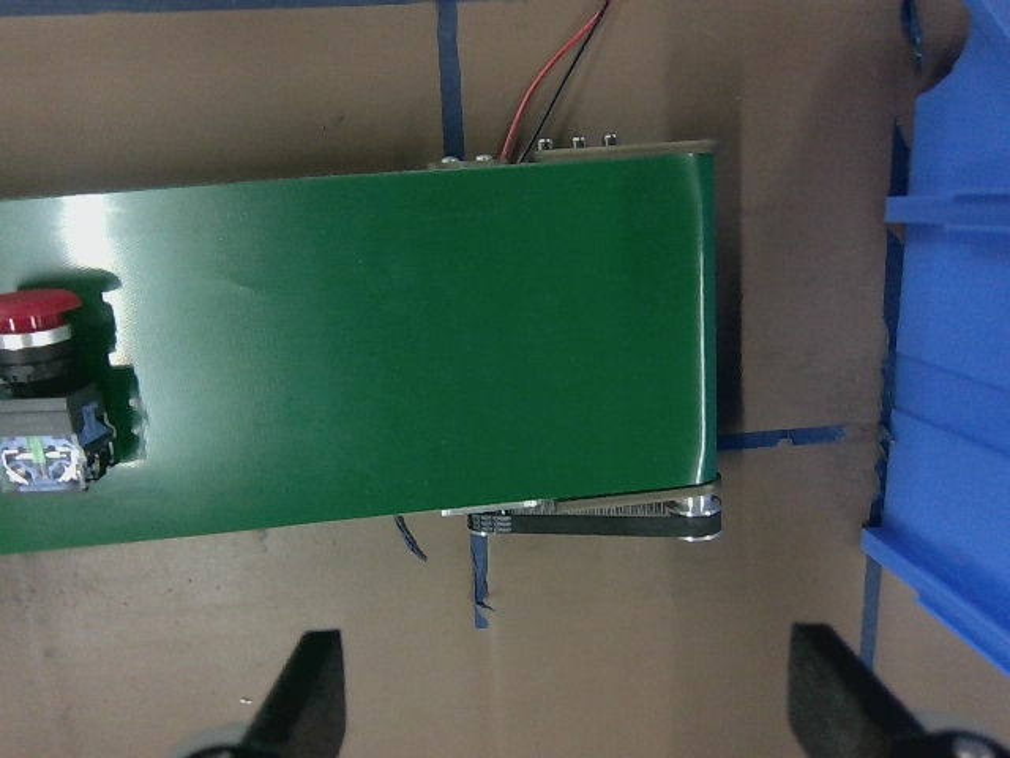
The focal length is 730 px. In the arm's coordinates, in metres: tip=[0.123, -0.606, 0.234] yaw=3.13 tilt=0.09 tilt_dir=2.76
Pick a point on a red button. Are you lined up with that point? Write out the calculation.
Red button: pixel (29, 308)
Spot straight below the gripper: (501, 451)
Offset right in the image: about -0.185 m
Offset up in the image: about 0.071 m
Image right, in the arm's axes = (cos(yaw), sin(yaw)) = (cos(3.13), sin(3.13)) = (-1.000, 0.012)
Image up, in the arm's axes = (-sin(yaw), cos(yaw)) = (-0.012, -1.000)
Move = offset right * image right + offset up * image up = -0.185 * (-1.000, 0.012) + 0.071 * (-0.012, -1.000) = (0.184, -0.073) m
Target = tip + move = (0.123, -0.606) + (0.184, -0.073) = (0.307, -0.679) m
Length of the move = sqrt(0.184^2 + (-0.073)^2) = 0.198 m
Lined up (within 0.02 m)? 0.198 >= 0.02, so no
